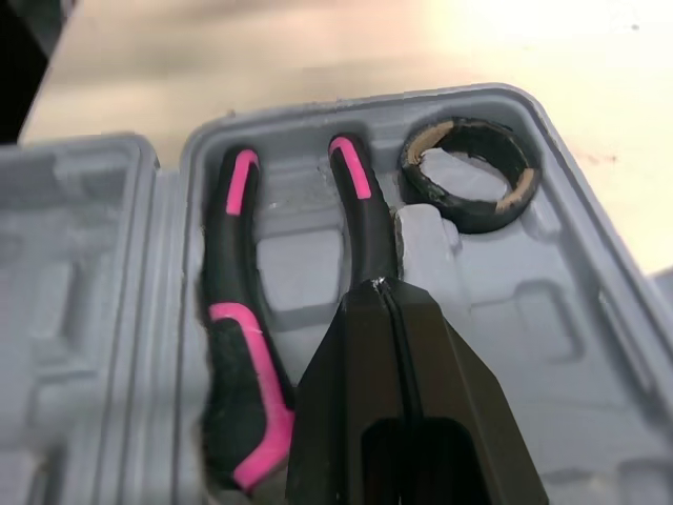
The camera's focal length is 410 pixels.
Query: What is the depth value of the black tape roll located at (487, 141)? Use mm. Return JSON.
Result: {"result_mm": 140}
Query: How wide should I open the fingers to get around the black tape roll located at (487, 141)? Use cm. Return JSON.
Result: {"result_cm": 4.3}
